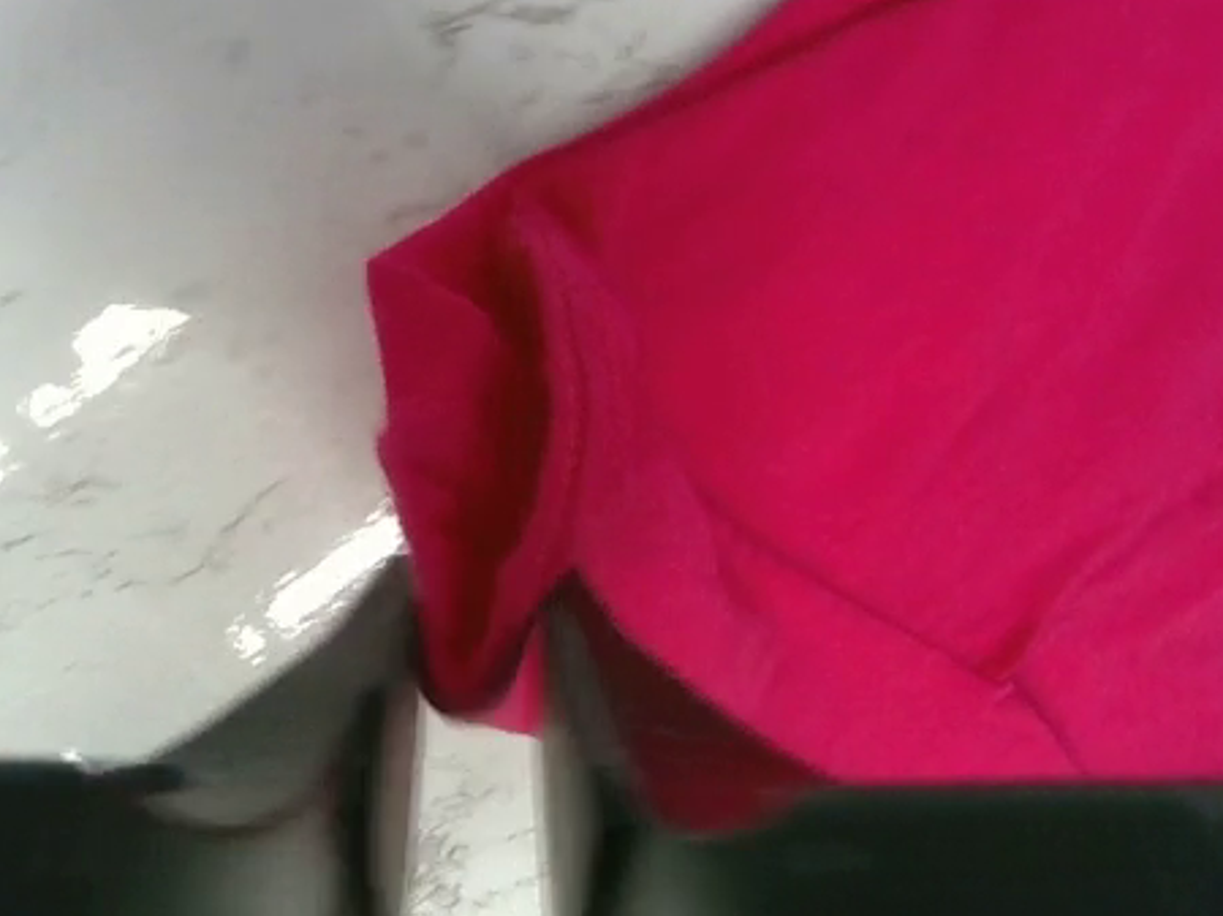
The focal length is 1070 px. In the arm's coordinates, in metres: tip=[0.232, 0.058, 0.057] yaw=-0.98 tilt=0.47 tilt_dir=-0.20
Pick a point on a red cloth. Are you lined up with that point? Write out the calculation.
Red cloth: at (903, 362)
Going straight down, the gripper lands at: (435, 503)
Offset right in the image ≈ 0.112 m
Offset up in the image ≈ -0.010 m (as if seen from straight overhead; perspective puts the point's pixel above the landing spot)
Image right, in the arm's axes = (cos(yaw), sin(yaw)) = (cos(-0.98), sin(-0.98)) = (0.557, -0.830)
Image up, in the arm's axes = (-sin(yaw), cos(yaw)) = (0.830, 0.557)
Move = offset right · image right + offset up · image up = 0.112 · (0.557, -0.830) + (-0.010) · (0.830, 0.557) = (0.054, -0.099) m
Target = tip + move = (0.232, 0.058) + (0.054, -0.099) = (0.286, -0.041) m
Distance to move = √(0.054² + (-0.099)²) = 0.113 m
Lined up (within 0.02 m)? 0.113 ≥ 0.02, so no
